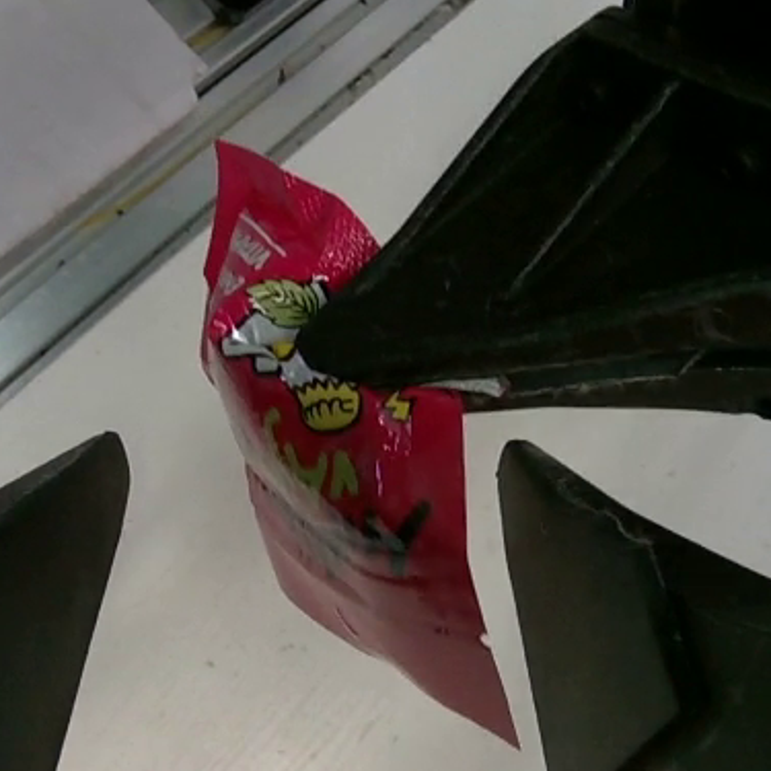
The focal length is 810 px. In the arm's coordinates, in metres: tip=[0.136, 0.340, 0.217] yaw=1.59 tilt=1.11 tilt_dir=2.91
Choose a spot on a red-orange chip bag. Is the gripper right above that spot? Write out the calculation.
Red-orange chip bag: pixel (354, 469)
Spot straight below the gripper: (309, 459)
Gap right in the picture ≈ -0.001 m
Gap up in the picture ≈ -0.002 m
Picture right, in the arm's axes = (cos(yaw), sin(yaw)) = (cos(1.59), sin(1.59)) = (-0.019, 1.000)
Picture up, in the arm's axes = (-sin(yaw), cos(yaw)) = (-1.000, -0.019)
Move = gap right × picture right + gap up × picture up = -0.001 × (-0.019, 1.000) + (-0.002) × (-1.000, -0.019) = (0.002, -0.001) m
Goal = tip + move = (0.136, 0.340) + (0.002, -0.001) = (0.138, 0.339) m
Distance to move = √(0.002² + (-0.001)²) = 0.002 m
Lined up (within 0.02 m)? 0.002 < 0.02, so yes
